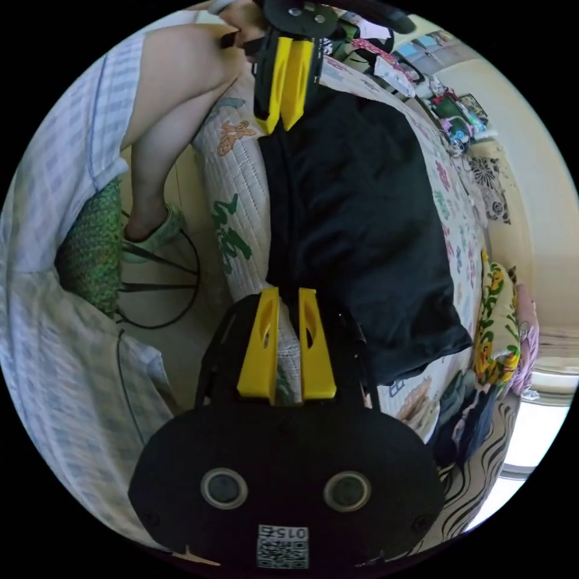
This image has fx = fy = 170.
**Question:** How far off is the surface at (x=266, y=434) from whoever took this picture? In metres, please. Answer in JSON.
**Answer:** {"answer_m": 0.041}

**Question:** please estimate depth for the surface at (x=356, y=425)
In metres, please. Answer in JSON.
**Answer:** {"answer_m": 0.043}

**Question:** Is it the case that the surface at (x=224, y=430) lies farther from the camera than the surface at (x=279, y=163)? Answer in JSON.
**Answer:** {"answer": false}

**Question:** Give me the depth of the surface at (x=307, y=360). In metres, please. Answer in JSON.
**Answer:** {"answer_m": 0.070}

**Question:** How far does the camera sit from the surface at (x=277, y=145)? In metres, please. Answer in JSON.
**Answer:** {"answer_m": 0.132}

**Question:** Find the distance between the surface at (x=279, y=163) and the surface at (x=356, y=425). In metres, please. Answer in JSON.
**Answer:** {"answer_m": 0.199}

